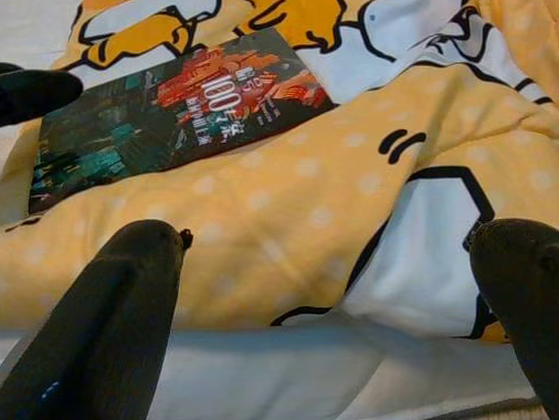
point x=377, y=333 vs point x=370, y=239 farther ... Point x=377, y=333
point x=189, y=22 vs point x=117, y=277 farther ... Point x=189, y=22
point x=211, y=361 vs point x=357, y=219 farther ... Point x=211, y=361
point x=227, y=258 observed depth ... 20.4 centimetres
